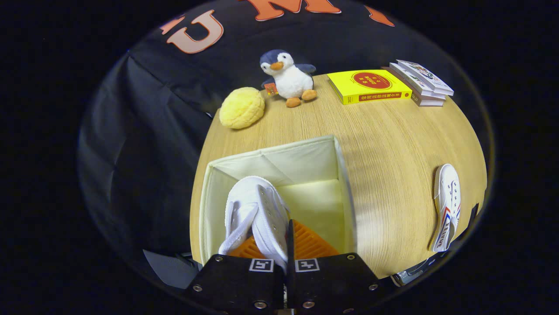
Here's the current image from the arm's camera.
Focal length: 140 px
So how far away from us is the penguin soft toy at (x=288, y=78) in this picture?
14.1 in.
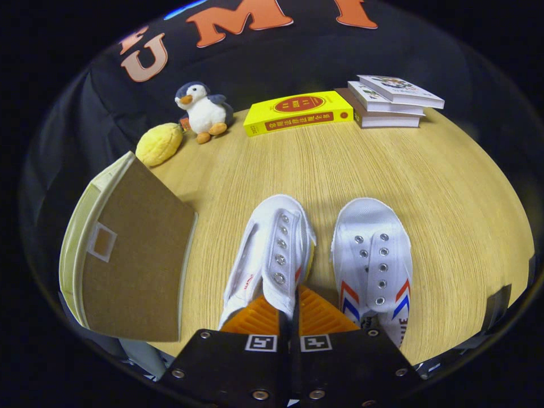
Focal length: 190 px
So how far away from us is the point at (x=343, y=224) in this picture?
7.2 in.
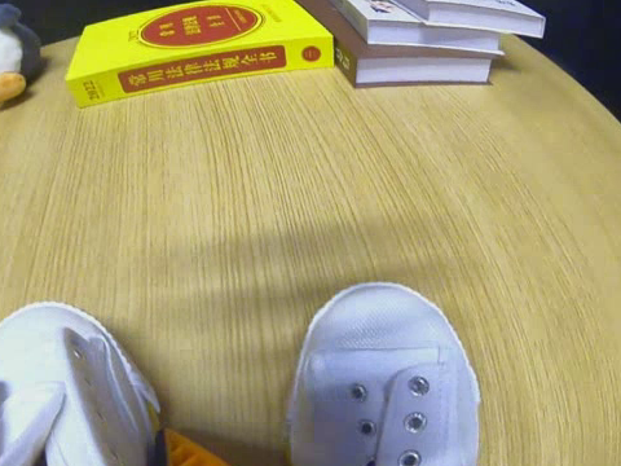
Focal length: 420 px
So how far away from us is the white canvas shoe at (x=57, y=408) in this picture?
3.7 in.
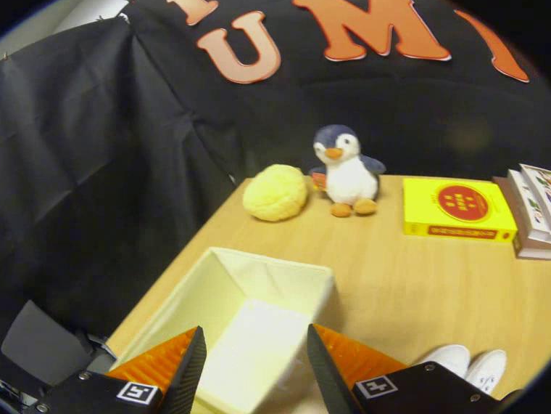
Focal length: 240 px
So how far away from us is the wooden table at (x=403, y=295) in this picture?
12.8 in.
